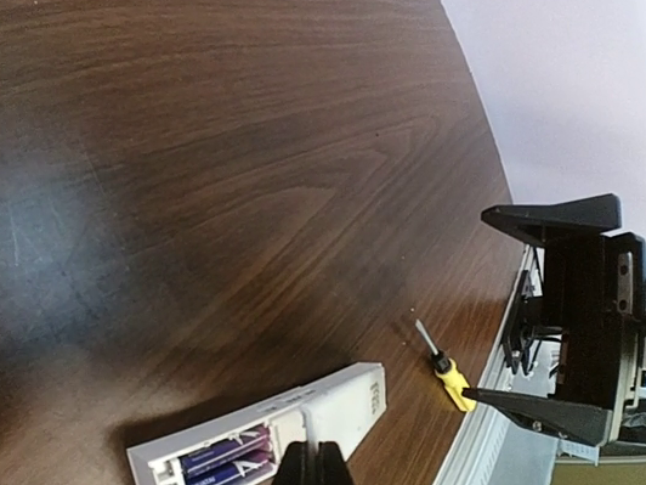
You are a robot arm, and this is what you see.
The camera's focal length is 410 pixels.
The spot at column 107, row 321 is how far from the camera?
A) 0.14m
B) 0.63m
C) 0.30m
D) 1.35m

A)

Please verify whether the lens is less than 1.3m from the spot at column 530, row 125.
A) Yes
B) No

A)

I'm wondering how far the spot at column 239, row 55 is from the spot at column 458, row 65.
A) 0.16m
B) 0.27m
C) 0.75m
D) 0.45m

D)

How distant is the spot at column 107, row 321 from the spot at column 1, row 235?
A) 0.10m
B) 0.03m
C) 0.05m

C)

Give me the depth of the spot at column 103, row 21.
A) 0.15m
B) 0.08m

A)

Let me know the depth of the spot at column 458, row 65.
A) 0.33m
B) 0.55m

B)

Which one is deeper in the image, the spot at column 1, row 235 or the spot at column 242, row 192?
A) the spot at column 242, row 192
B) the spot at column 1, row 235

A)

